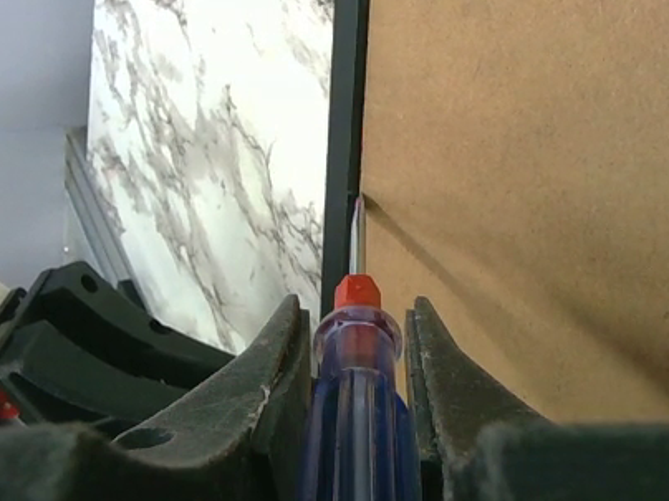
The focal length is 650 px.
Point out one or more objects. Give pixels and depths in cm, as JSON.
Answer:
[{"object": "back panel", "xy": [643, 154], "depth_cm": 13.6}, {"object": "blue-handled screwdriver", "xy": [353, 387], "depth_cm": 11.6}]

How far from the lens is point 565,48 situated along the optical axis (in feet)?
0.488

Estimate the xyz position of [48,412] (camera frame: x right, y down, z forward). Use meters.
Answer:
(-0.093, 0.053, 0.224)

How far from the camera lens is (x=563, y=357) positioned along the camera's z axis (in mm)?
165

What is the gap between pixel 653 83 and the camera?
0.130m

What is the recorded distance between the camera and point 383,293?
230mm

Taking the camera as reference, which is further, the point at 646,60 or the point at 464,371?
the point at 646,60

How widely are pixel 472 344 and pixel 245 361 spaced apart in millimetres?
103

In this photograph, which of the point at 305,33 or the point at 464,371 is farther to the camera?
the point at 305,33

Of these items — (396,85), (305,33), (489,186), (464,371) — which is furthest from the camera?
(305,33)

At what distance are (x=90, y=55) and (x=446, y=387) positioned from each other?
23.60 inches

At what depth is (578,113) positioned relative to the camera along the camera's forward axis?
149mm

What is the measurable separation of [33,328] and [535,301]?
0.540 ft

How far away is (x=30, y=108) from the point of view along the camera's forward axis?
615 millimetres

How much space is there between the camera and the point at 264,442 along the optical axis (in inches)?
2.91

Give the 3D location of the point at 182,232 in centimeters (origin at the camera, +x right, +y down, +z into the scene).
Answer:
(-9.6, -1.2, 42.5)

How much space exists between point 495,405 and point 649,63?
3.47 inches

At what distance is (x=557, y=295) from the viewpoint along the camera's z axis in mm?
163
